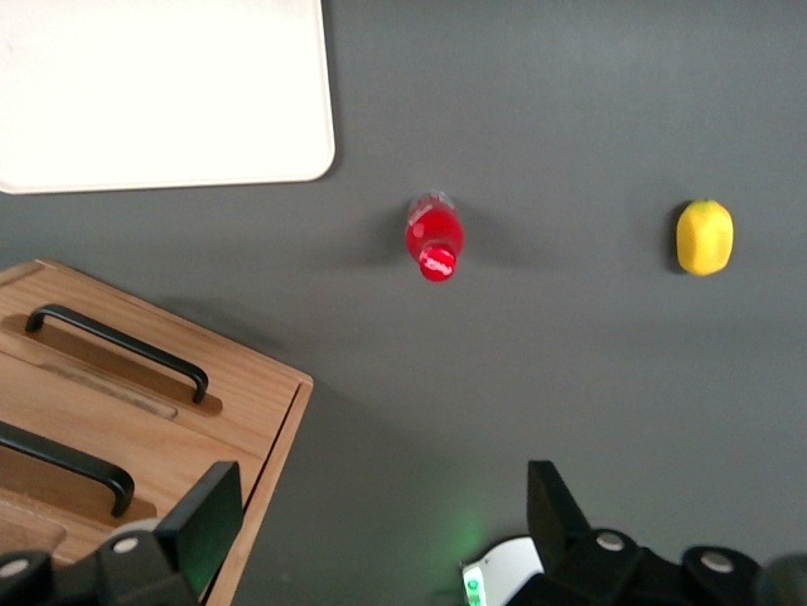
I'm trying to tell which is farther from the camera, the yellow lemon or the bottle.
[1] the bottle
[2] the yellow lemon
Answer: 2
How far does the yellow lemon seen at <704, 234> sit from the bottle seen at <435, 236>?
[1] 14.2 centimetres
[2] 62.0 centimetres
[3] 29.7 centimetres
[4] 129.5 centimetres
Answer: 3
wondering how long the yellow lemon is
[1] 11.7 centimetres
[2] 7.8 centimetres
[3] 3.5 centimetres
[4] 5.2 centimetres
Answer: 2
